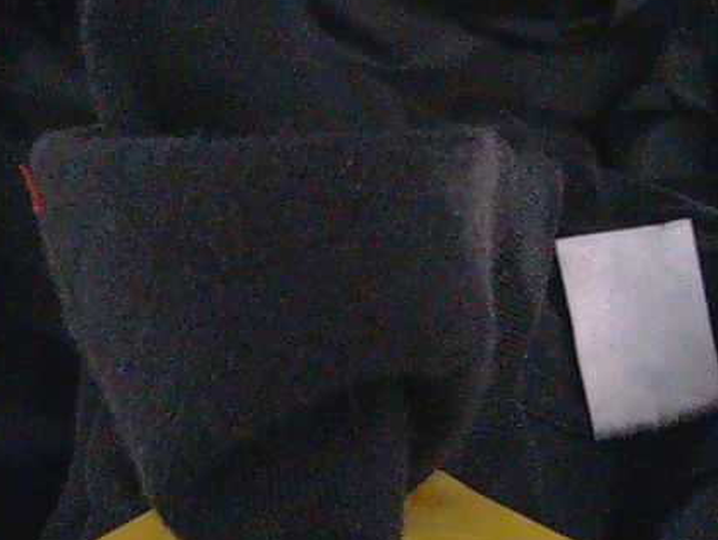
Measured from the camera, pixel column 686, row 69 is 13.7 in away.
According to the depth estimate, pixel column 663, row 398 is 6.2 in from the camera.
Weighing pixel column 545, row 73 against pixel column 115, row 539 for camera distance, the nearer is pixel column 115, row 539.
